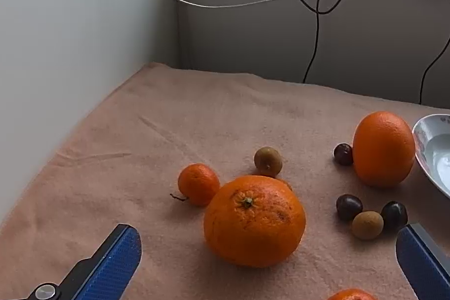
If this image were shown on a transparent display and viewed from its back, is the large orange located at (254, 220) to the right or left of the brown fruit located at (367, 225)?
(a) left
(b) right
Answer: b
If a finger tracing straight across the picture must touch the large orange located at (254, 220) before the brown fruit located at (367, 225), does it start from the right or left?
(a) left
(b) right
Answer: a
